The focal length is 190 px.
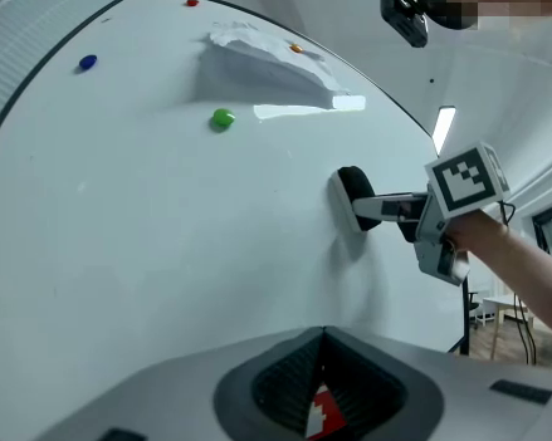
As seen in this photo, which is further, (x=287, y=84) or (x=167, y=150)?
(x=287, y=84)

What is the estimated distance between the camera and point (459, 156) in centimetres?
12.3

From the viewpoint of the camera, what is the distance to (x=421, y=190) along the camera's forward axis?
43.1 centimetres

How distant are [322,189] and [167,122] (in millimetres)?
228

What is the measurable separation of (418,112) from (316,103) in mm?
2940

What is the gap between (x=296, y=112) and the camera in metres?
0.31

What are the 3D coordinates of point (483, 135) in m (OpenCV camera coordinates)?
(3.280, -1.547, 1.847)

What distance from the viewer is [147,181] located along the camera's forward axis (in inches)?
7.63

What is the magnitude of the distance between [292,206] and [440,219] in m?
0.18

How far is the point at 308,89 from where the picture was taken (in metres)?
0.34

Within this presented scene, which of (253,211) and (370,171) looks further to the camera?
(370,171)

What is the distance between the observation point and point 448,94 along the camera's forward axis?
5.321ft

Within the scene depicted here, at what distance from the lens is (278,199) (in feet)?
0.81

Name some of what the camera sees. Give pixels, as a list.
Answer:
- blue magnet [87, 64]

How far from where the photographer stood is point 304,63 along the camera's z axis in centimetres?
35.2

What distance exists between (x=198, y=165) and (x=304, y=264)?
17.6 cm

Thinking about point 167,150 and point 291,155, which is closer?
point 167,150

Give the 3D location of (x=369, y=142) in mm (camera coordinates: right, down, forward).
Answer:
(198, -178, 372)
